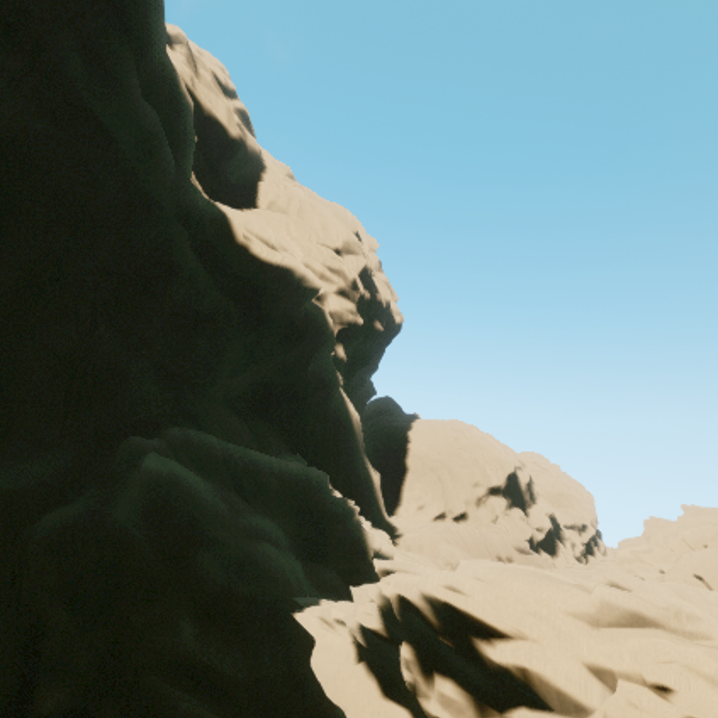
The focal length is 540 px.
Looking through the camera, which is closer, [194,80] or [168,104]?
[168,104]

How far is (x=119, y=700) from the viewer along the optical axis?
15.1m

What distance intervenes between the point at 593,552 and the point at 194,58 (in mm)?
69474

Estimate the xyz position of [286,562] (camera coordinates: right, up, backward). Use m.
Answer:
(-2.37, -6.22, -17.96)

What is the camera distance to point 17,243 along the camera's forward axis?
52.2 feet

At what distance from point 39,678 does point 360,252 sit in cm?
4466

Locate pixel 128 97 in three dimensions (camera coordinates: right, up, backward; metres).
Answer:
(-8.15, 9.21, -17.60)

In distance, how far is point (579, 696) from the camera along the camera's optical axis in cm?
738

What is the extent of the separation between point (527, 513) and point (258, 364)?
117 feet

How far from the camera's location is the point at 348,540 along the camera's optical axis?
25.7 meters

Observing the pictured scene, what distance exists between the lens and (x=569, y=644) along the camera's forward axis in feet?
24.9

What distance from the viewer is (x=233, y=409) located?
30.4 m

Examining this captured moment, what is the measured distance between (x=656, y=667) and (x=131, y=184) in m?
20.8

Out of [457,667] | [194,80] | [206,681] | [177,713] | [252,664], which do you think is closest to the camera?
[457,667]

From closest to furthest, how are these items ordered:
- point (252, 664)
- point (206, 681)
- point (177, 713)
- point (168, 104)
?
1. point (206, 681)
2. point (252, 664)
3. point (177, 713)
4. point (168, 104)

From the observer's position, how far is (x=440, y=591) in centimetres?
799

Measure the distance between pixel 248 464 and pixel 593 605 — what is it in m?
16.7

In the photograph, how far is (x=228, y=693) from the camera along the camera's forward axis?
44.9 ft

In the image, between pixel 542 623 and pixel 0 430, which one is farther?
pixel 0 430

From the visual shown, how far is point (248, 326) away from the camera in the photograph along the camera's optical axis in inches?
1166

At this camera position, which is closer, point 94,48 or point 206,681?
point 206,681

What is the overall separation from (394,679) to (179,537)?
7.24 m

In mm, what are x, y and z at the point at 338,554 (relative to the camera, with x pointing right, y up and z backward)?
(-1031, -8477, -25646)
